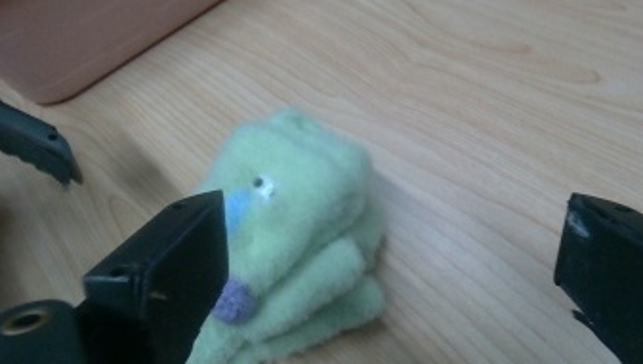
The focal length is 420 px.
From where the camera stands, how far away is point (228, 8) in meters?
0.33

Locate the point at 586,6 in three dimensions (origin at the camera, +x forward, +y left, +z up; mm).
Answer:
(245, -163, 108)

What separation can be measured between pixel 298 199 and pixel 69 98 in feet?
0.78

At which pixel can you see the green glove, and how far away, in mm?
(300, 216), 146 mm

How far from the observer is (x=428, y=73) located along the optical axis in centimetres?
24.0

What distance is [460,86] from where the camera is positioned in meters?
0.23

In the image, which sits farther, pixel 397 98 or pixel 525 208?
pixel 397 98

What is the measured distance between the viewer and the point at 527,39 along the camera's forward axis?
0.786 ft

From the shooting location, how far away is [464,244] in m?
0.17

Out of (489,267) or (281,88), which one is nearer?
(489,267)

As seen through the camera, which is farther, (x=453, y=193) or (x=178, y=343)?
(x=453, y=193)

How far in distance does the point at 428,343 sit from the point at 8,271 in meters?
0.21

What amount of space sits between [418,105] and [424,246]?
0.283 ft

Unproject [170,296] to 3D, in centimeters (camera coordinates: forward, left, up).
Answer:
(7.2, 2.6, -2.0)

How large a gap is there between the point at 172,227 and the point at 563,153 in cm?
18.2

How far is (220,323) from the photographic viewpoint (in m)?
0.14

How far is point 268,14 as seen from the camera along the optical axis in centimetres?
31.2

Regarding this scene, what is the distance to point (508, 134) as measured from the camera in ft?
0.67
